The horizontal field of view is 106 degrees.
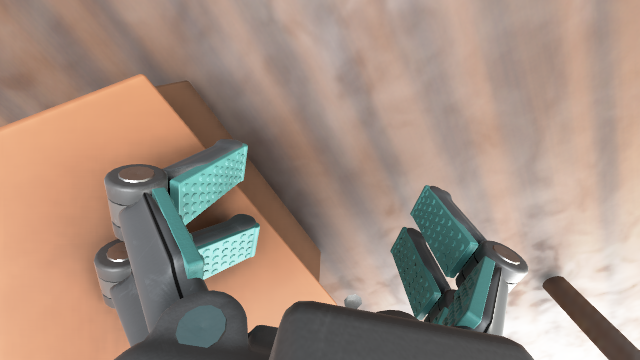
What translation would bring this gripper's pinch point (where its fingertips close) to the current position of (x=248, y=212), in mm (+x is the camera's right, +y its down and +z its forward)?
(-41, 4, -1)

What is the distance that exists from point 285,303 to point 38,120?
0.135 m

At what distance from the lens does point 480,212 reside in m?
0.208

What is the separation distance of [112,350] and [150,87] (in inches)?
4.17

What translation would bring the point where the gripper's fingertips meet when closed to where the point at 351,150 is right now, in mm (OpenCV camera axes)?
(23, -37, 51)

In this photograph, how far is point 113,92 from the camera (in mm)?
99

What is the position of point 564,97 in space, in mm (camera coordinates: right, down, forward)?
(164, -55, 163)

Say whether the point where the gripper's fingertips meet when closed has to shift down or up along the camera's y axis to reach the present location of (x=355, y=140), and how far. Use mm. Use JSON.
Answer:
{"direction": "up", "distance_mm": 44}

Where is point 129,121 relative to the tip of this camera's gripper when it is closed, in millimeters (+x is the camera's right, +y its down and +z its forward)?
(-81, -38, -34)

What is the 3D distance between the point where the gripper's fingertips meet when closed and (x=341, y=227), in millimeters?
92

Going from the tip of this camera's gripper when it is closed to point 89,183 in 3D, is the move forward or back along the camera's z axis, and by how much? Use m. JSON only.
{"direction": "back", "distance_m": 0.045}

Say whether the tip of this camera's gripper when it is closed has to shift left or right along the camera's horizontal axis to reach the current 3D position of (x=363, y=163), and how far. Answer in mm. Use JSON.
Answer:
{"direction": "right", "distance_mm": 33}

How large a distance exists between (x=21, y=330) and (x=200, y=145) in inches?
3.36

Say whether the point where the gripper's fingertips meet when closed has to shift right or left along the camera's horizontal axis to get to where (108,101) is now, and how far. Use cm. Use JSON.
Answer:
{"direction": "left", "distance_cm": 8.6}

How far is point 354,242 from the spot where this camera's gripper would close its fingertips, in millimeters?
108

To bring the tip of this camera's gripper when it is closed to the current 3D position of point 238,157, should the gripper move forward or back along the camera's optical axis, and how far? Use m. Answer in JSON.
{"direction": "back", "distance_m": 0.023}

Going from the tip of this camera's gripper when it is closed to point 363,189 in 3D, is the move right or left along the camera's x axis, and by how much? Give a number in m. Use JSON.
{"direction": "right", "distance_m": 0.035}

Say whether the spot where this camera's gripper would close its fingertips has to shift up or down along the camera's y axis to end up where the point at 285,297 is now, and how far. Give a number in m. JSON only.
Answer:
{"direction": "down", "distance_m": 0.056}

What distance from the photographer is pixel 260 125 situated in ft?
0.591

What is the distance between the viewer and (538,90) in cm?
16.2
